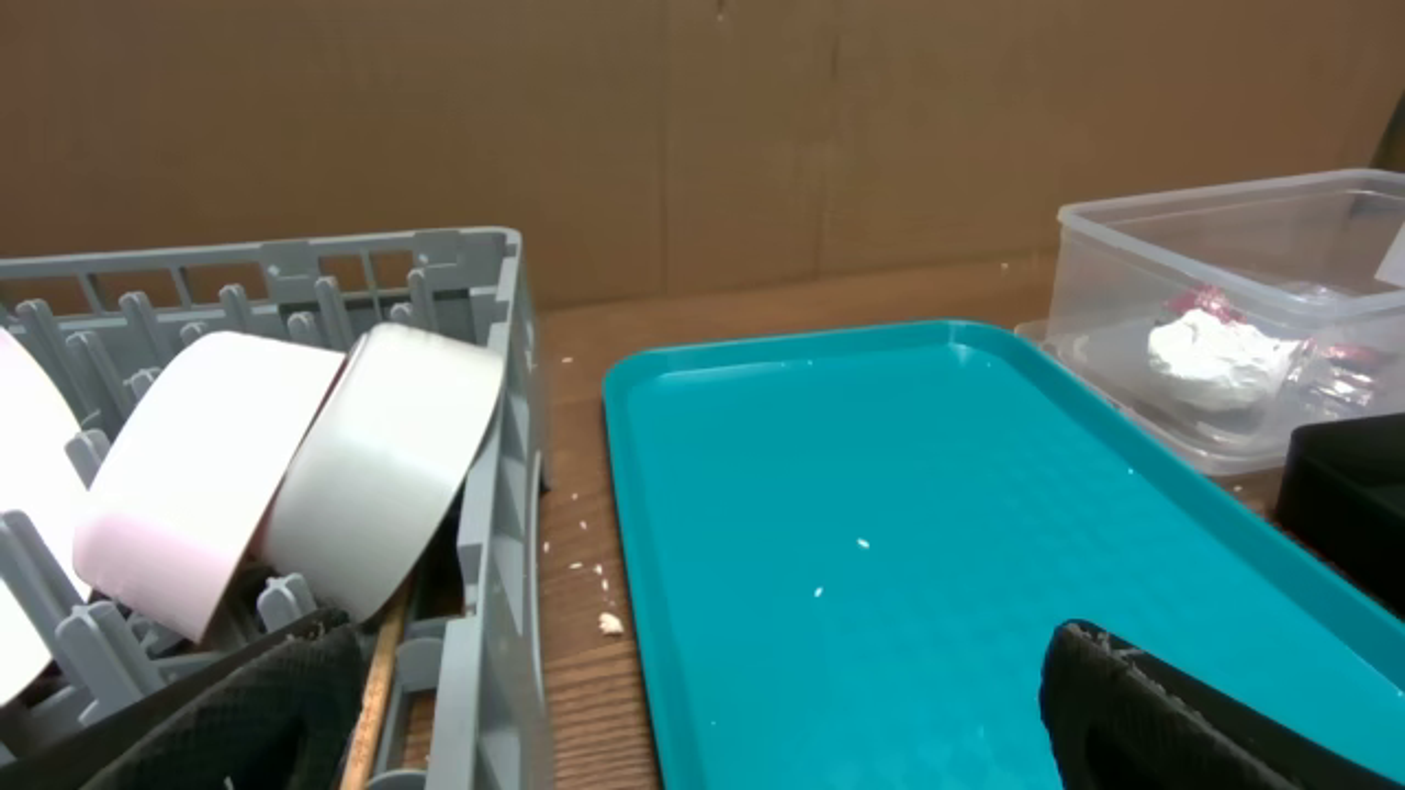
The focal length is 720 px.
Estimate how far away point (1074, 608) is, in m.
0.312
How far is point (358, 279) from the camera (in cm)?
48.4
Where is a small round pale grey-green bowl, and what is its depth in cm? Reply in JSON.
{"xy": [394, 488], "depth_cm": 23.4}
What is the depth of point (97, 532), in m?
0.222
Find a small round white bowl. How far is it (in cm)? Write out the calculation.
Pixel: (189, 494)
Edge pixels: (125, 424), (271, 499)
Span in pixels = √((271 - 125)² + (499 - 424)²) = 164 px
True span ≈ 5.4 cm
Distance from the camera = focal length × true span / span in pixels = 720 × 5.4 / 164 = 23.7 cm
